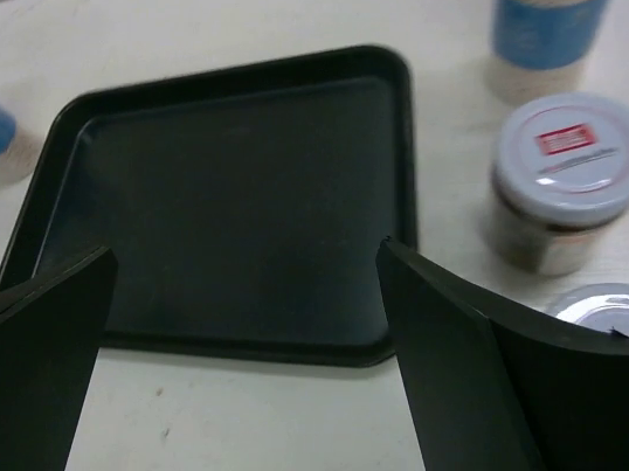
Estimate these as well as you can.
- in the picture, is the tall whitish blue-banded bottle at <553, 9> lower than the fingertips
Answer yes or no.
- No.
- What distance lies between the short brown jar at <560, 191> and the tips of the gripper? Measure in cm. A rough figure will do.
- About 14 centimeters.
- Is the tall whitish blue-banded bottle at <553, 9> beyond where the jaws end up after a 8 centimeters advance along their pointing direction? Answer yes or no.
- Yes.
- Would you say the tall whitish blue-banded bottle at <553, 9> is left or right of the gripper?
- Right.
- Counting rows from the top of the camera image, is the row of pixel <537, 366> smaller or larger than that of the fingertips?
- Larger.
